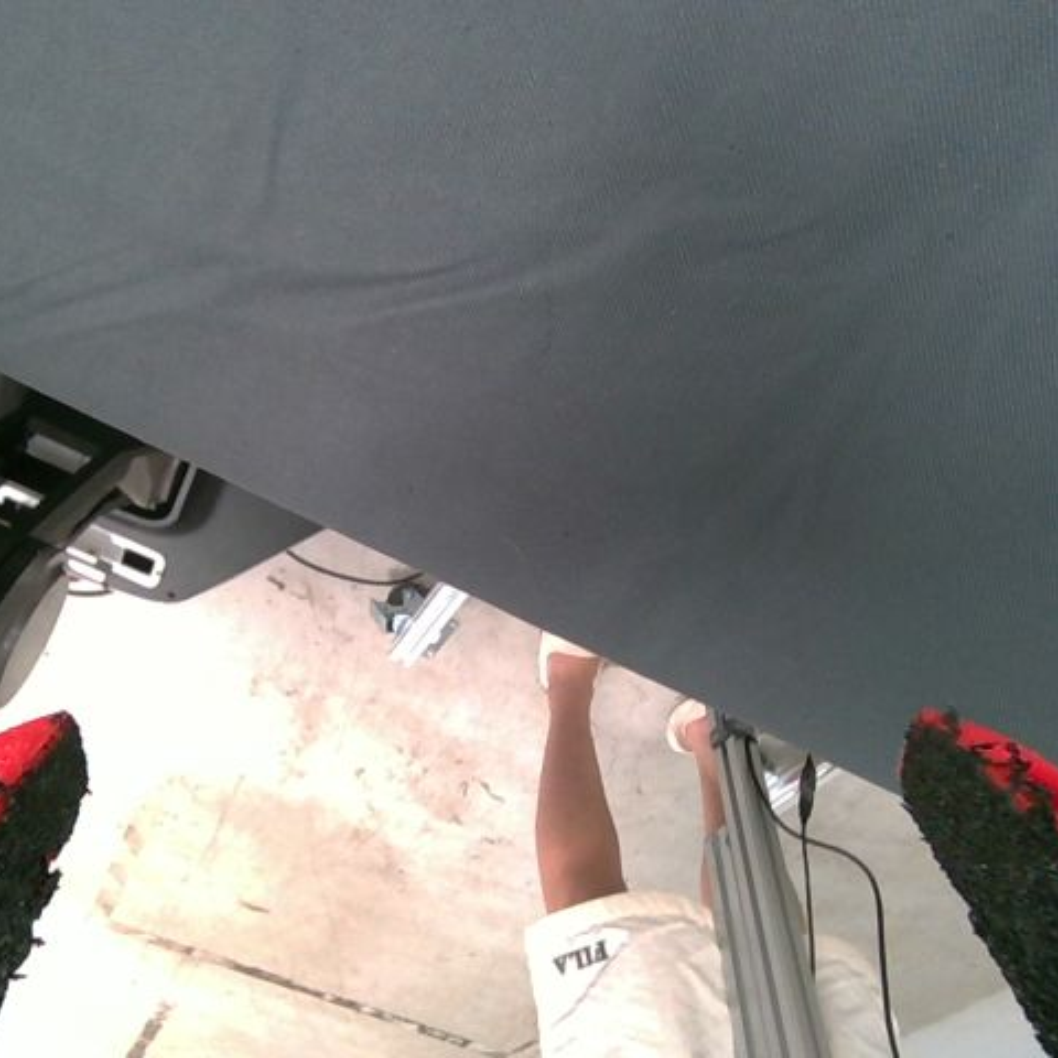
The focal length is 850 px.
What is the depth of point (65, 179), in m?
0.21
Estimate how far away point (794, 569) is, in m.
0.25
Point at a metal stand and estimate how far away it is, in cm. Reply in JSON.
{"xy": [774, 1008], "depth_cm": 85.3}
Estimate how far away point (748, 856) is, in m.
0.95
